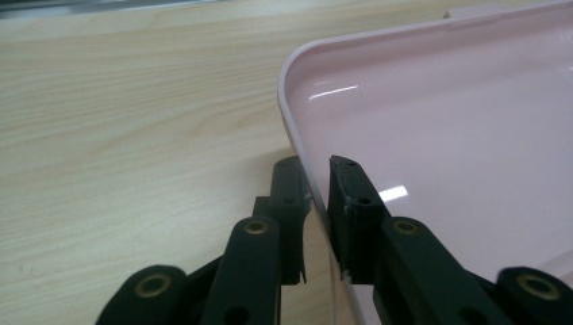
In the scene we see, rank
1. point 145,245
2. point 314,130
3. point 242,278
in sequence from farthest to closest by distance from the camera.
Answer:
point 145,245 → point 314,130 → point 242,278

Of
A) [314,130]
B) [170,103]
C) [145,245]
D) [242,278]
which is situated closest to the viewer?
[242,278]

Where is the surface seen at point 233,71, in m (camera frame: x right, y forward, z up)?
(-0.043, 0.234, 0.073)

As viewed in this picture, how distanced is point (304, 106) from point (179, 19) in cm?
14.8

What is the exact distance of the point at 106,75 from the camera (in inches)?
8.47

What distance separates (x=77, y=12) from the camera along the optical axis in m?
0.225

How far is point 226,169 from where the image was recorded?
0.213 m

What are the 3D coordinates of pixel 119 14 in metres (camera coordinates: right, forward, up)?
(-0.132, 0.229, 0.117)

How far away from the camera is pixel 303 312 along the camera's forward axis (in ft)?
0.648

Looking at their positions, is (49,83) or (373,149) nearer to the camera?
(373,149)

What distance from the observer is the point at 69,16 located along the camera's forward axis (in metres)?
0.222

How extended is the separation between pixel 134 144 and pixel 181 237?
7.4cm

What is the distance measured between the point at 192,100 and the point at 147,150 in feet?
0.161

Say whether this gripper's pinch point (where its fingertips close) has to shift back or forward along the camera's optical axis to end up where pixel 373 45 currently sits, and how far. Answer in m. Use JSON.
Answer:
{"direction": "forward", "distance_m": 0.043}

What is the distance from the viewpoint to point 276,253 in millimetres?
63

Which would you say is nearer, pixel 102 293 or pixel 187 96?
pixel 102 293

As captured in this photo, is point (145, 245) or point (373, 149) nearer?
point (373, 149)

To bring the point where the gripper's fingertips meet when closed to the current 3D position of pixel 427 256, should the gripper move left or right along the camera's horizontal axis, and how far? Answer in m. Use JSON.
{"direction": "right", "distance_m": 0.020}

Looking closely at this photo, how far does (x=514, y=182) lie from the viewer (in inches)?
6.67

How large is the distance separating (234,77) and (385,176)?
14.1 cm

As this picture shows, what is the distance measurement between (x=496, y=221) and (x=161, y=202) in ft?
0.676

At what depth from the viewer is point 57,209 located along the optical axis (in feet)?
0.617

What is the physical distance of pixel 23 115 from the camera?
19.9 centimetres

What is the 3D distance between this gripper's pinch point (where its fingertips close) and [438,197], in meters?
0.090

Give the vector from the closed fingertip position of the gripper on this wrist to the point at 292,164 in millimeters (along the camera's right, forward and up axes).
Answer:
(-7, -4, 7)

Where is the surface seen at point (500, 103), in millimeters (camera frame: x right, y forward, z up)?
(132, 180, 37)

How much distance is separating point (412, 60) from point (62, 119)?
0.235 m
